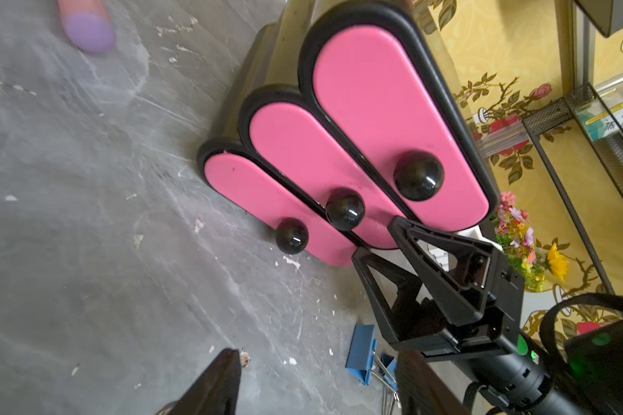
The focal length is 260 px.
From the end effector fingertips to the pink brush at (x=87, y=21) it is 22 cm.
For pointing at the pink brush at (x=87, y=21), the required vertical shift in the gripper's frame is up.
